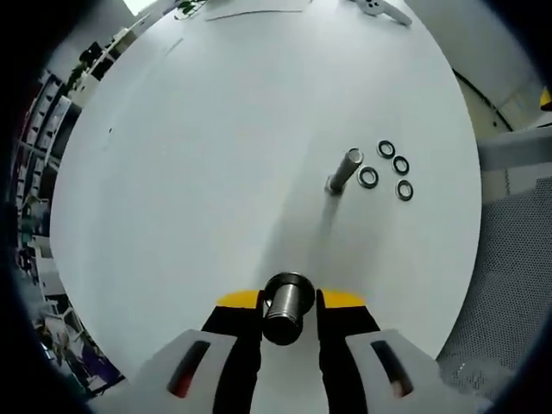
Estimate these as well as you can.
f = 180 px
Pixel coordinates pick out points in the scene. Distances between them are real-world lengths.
The spot at pixel 154,286 and the spot at pixel 202,166 sit about 14.2 cm from each other.
The spot at pixel 389,190 appears at a camera distance of 14.3 cm.
In camera coordinates, the spot at pixel 350,185 has a depth of 14.6 cm.
